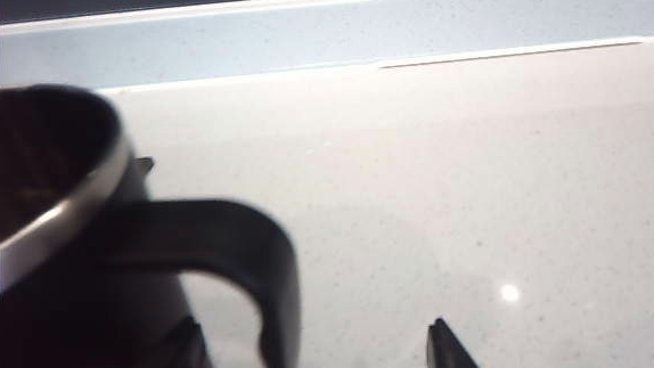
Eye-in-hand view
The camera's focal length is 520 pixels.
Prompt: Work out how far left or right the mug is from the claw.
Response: Left: 2.6 inches.

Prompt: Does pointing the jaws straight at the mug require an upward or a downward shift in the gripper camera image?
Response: Up.

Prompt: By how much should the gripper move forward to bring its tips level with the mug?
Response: 1.5 inches.

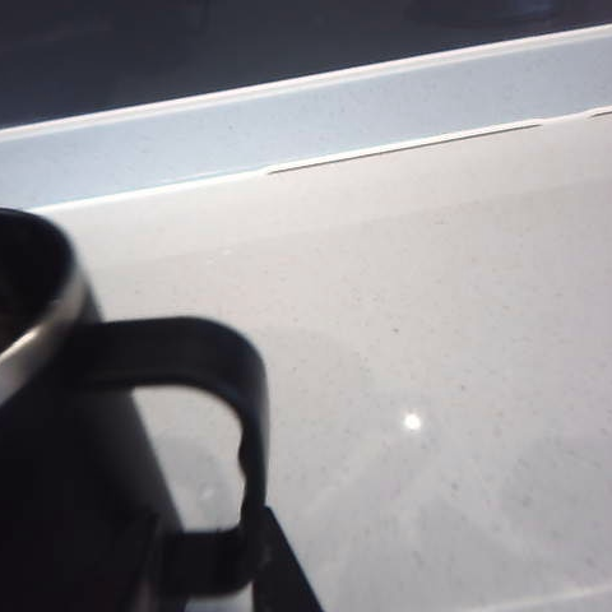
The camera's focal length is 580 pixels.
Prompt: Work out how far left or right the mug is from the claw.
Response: Left: 1.3 inches.

